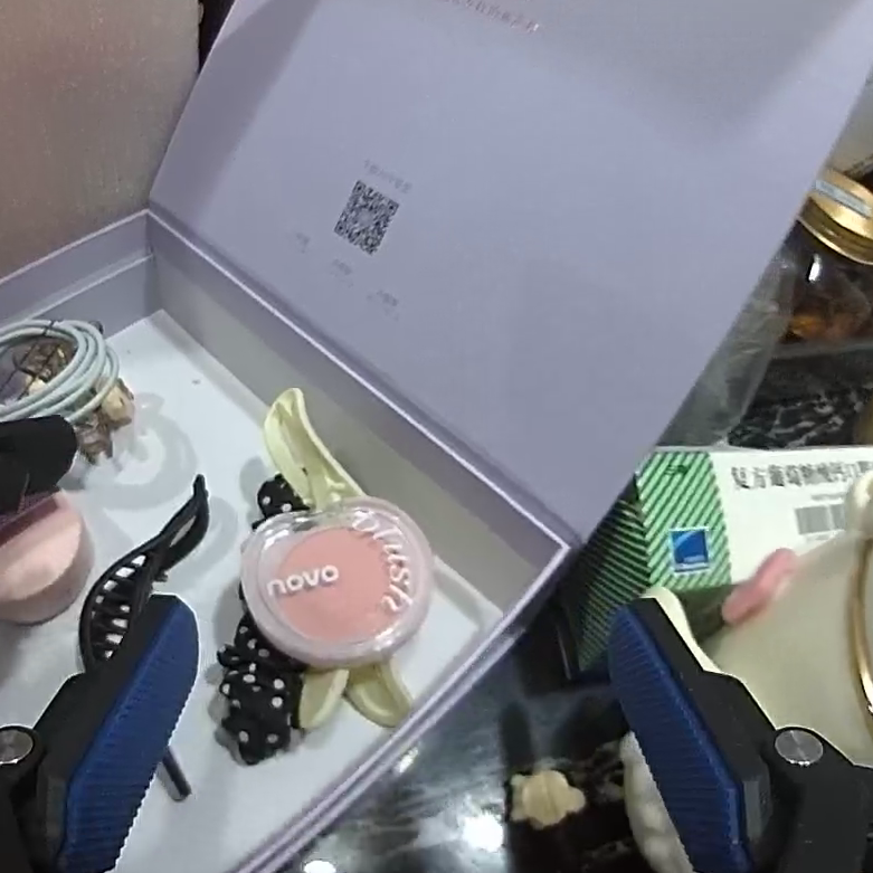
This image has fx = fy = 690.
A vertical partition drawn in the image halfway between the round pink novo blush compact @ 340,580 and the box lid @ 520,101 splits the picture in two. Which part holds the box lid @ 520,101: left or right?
Right.
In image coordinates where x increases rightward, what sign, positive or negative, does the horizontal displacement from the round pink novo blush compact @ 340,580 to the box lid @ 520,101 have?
Positive.
